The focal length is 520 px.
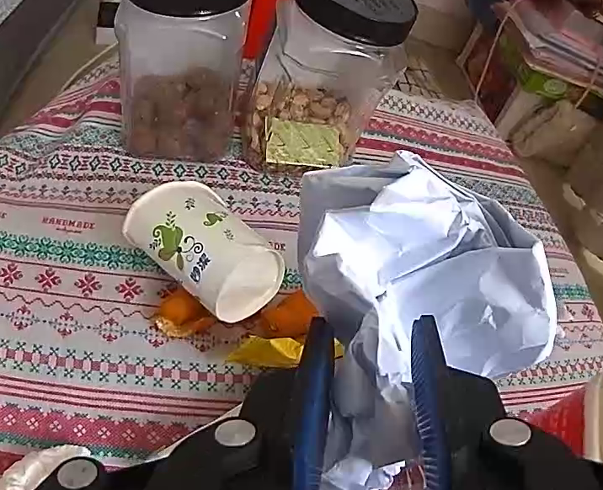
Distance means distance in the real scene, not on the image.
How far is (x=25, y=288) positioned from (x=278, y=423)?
0.933 ft

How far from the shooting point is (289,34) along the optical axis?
1.121 ft

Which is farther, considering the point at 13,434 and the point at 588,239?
the point at 588,239

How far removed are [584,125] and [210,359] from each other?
94.9 cm

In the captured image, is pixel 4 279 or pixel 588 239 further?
pixel 588 239

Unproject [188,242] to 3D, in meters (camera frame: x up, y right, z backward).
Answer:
(0.001, -0.064, -0.290)

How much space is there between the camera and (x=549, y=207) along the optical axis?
976 mm

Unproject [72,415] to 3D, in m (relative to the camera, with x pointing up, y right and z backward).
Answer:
(-0.100, -0.136, -0.271)

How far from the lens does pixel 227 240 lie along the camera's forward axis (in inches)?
11.44

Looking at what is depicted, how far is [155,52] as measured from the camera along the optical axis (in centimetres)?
32.6

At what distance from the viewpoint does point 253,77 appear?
15.28 inches

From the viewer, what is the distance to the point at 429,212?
11.7 centimetres

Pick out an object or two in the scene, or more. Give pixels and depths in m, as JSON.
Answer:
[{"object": "tipped paper cup", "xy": [206, 252], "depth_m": 0.286}]

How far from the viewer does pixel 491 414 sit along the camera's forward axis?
83 mm

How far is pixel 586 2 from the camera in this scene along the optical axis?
826mm

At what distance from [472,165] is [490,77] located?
0.702m

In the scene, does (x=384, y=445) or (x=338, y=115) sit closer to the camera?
(x=384, y=445)

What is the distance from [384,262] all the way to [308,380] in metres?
0.036
